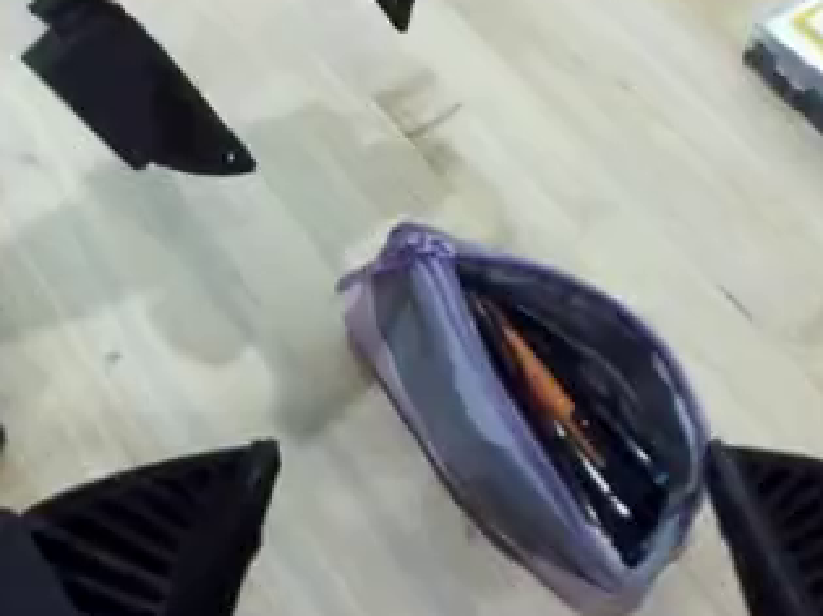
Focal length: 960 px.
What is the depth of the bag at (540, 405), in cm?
47.4
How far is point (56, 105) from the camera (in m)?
0.601
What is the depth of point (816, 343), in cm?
55.8
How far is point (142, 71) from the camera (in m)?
0.373
